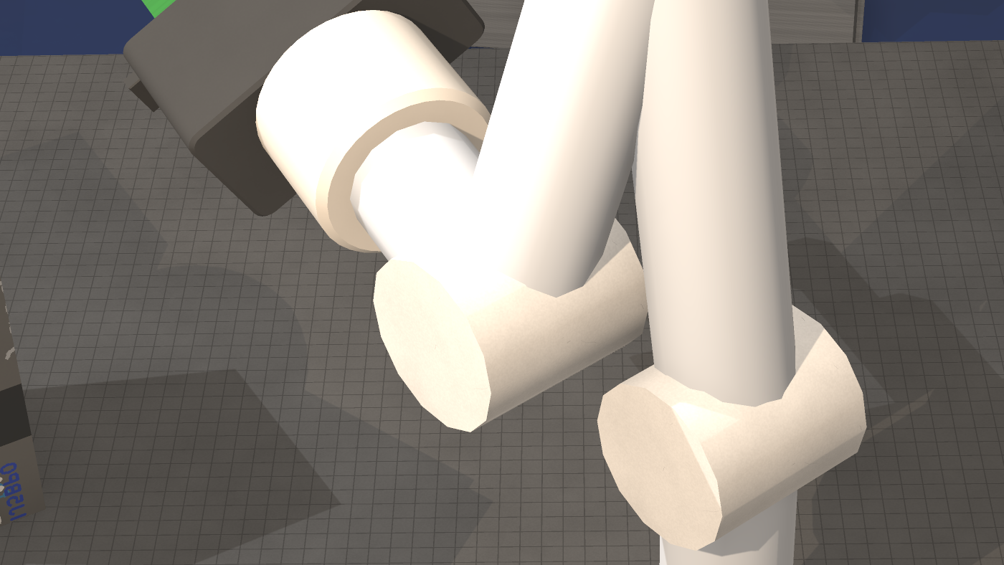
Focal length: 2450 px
Measured in 3D, the distance from pixel (363, 158) to pixel (19, 486) is 28.0cm.
Relative to the camera, pixel (3, 461) sits at a depth of 100.7cm.
Pixel (784, 526) is at a depth of 82.8cm.
A string stretched from pixel (295, 59) to pixel (784, 526) would measure 23.0cm.
Measured from the camera, pixel (363, 158) is 82.2cm away.
From the camera's viewpoint, the closer of pixel (295, 59) and pixel (880, 183) is pixel (295, 59).
